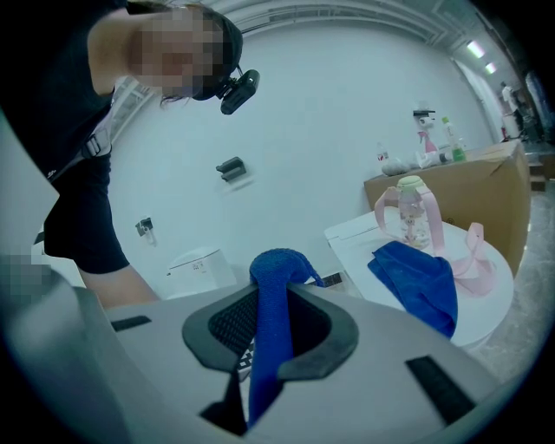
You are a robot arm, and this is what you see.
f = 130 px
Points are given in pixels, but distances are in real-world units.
Prompt: Let me check the distance from the spot at pixel (306, 229) to the spot at pixel (316, 193).
Response: ~0.251 metres

Prompt: What depth does the camera see the spot at pixel (352, 159) at?
Response: ~0.778 metres

Prompt: From where this photo was taken, how far away is the spot at pixel (277, 148)?
Response: ~0.829 metres

Prompt: Report the point-to-point distance between the spot at pixel (277, 148) and the spot at pixel (195, 193).
Response: ~0.715 metres

